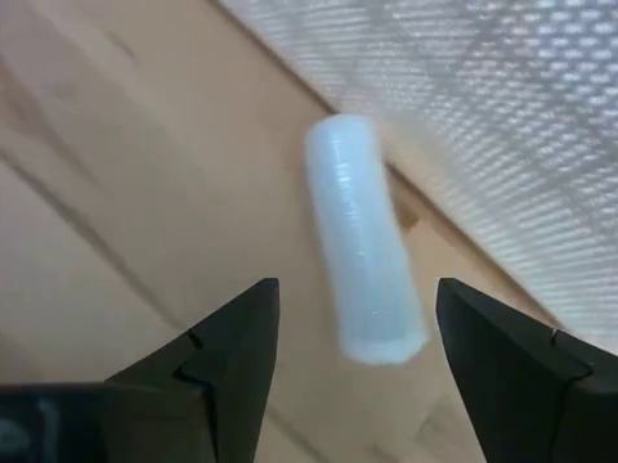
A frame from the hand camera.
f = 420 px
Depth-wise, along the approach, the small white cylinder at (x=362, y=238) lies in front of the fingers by 28 millimeters.
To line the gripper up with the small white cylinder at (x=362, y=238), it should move 0 millimeters to the left and 8 millimeters up.
